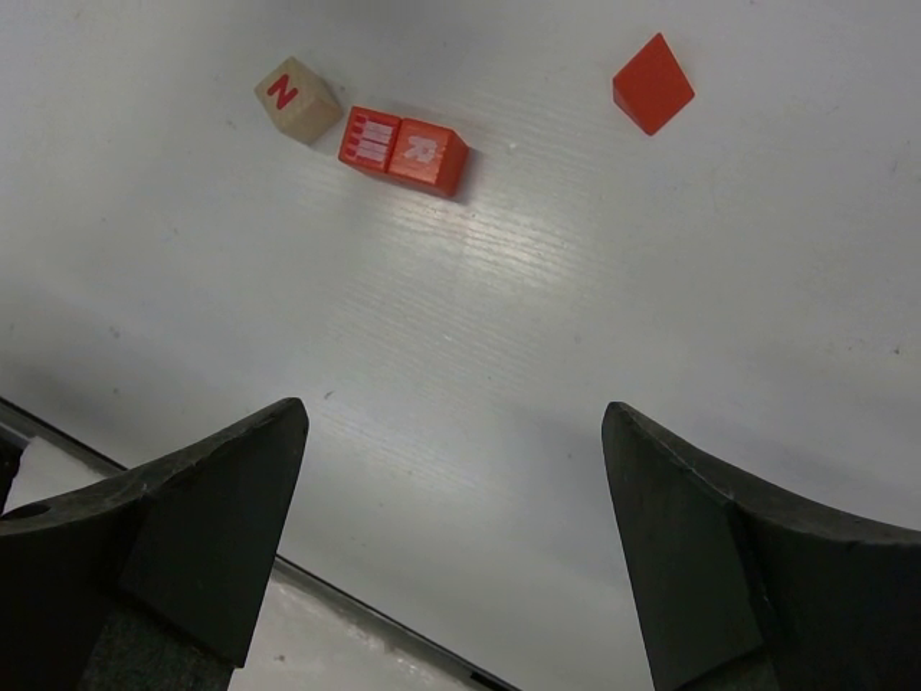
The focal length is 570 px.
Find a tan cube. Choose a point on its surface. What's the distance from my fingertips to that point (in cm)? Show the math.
Where the fingertips would meet: at (451, 414), depth ~ 14.9 cm
Tan cube: at (292, 94), depth ~ 30.4 cm
Forward = object depth - fingertip depth = 30.4 - 14.9 = 15.5 cm
Right of the fingertips ~ -9.2 cm
Down from the fingertips ~ -15.3 cm
Total distance = sqrt(forward**2 + right**2 + down**2) = sqrt(15.5**2 + (-9.2)**2 + (-15.3)**2) = 23.6 cm
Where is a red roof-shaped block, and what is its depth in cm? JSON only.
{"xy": [654, 89], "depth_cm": 27.2}
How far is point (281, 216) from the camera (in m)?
0.34
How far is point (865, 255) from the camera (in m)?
0.27
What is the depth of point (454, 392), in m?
0.32
